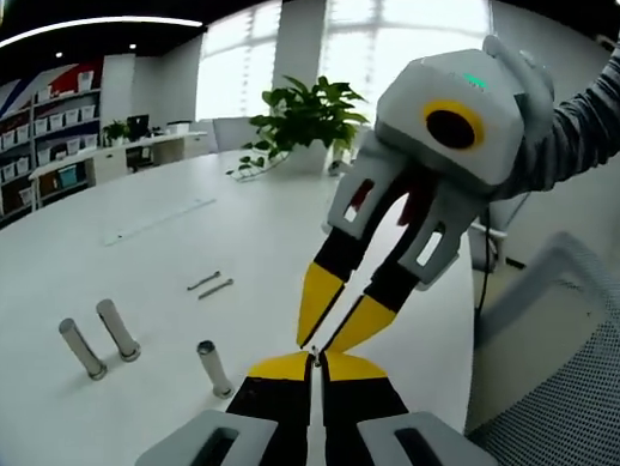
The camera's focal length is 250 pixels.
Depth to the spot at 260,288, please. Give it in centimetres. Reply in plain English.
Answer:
Roughly 30.9 centimetres.
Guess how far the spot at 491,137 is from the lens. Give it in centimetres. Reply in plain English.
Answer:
The camera is 7.7 centimetres from the spot at 491,137.
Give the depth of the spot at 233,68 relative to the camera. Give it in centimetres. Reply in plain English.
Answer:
311.4 centimetres or so.
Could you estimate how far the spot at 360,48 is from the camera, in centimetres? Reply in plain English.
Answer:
It's about 213.8 centimetres away.
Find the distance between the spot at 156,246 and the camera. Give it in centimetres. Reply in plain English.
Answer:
It's roughly 37.8 centimetres from the lens.
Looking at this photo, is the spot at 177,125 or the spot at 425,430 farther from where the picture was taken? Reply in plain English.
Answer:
I'd go with the spot at 177,125.
